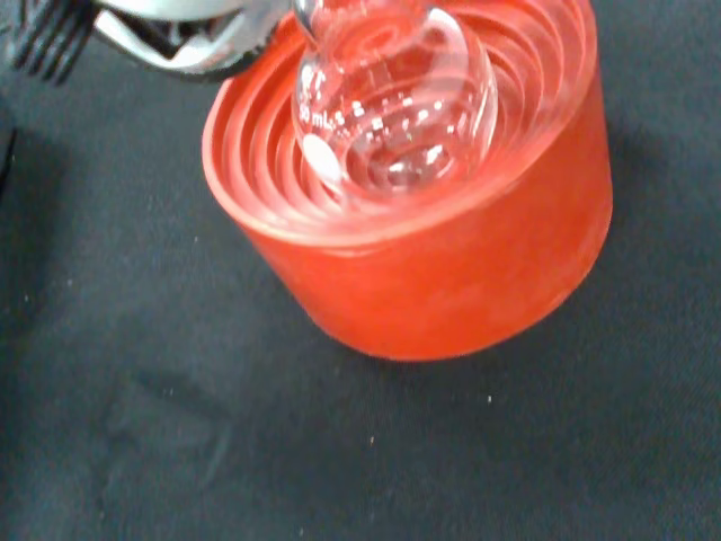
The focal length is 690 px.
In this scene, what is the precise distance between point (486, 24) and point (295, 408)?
4.30 inches

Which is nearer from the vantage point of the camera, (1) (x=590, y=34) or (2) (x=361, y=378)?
(1) (x=590, y=34)

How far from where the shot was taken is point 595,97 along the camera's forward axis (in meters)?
0.14

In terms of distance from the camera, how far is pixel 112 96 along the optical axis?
301 mm

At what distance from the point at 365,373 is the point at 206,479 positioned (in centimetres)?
4.8

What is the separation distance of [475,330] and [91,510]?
0.11m

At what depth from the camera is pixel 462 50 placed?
0.15 m

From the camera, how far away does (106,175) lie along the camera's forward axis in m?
0.27

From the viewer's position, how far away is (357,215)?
0.540 ft

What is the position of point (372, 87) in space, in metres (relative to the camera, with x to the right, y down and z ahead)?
(0.002, -0.041, 0.154)

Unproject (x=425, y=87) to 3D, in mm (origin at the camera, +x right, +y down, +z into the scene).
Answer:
(14, -41, 155)

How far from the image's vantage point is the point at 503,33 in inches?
6.74

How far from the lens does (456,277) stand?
0.14 meters

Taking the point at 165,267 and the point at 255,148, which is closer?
the point at 255,148

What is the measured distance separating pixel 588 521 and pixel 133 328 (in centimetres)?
14.3

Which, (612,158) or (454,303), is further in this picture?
(612,158)

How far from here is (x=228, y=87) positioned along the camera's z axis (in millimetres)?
179
